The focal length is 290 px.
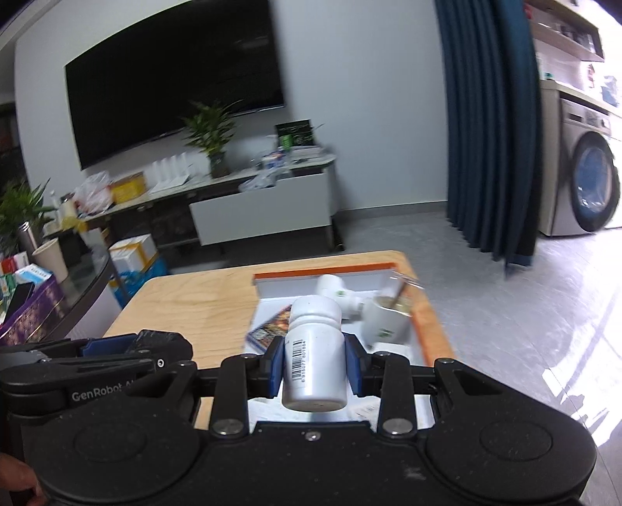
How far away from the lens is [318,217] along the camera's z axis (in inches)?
48.80

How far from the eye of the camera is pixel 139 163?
1448 millimetres

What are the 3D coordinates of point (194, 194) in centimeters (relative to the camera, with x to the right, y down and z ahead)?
(-55.7, -37.1, 126.5)

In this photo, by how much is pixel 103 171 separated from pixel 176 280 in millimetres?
1323

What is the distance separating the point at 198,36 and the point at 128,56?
45.1 cm

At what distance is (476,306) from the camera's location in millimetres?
931

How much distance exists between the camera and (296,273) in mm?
458

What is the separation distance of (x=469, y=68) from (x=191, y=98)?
1377 mm

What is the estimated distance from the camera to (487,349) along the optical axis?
2.489 feet

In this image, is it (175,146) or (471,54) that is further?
(175,146)

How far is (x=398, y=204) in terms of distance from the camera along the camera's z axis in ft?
5.481

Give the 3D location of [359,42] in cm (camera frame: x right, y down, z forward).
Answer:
(25.0, -120.9, 115.7)

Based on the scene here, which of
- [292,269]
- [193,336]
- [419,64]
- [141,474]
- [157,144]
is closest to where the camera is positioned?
[141,474]

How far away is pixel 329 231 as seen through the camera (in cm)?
137.1

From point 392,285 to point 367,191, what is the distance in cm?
141.5

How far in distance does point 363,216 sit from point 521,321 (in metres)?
1.120

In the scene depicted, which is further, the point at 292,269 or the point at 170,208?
the point at 170,208

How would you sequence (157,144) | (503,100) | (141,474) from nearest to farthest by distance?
(141,474) < (503,100) < (157,144)

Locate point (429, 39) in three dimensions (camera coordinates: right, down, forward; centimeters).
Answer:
(64.1, -127.3, 110.2)

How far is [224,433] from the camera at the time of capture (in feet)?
0.182

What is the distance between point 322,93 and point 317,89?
3.6cm

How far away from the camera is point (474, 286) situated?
1027 millimetres
